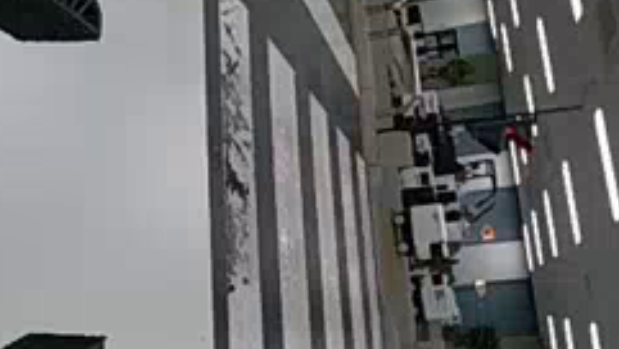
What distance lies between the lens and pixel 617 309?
643.3 cm

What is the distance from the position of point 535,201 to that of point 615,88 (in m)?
6.459

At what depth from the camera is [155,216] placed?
0.587 metres

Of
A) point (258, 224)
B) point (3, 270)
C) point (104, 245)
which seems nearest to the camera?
point (3, 270)

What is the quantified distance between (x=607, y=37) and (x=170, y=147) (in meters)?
6.014

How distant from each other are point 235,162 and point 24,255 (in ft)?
7.887

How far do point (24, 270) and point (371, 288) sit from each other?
585.2 centimetres

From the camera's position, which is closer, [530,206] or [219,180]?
[219,180]

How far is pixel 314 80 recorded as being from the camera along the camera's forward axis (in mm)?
4708

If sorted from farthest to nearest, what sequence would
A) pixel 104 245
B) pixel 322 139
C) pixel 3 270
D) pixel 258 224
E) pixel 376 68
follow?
pixel 376 68 → pixel 322 139 → pixel 258 224 → pixel 104 245 → pixel 3 270

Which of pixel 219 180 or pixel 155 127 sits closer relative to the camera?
pixel 155 127

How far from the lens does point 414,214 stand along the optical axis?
755.7 centimetres

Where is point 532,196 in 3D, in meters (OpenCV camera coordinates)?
(4.807, 0.475, 12.004)

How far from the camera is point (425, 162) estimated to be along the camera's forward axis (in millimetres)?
9303

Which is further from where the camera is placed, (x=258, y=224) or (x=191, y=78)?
(x=258, y=224)

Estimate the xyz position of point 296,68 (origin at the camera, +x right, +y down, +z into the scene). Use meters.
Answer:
(-0.099, -0.796, 4.196)

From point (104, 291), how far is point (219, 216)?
6.755ft

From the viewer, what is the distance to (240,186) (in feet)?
9.303

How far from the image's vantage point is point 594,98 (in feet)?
20.802

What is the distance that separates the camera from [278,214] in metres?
3.354

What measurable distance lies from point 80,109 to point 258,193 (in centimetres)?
258.2

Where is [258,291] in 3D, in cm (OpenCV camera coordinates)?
(-26.8, 60.7, 288.3)

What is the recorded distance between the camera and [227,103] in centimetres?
280.0
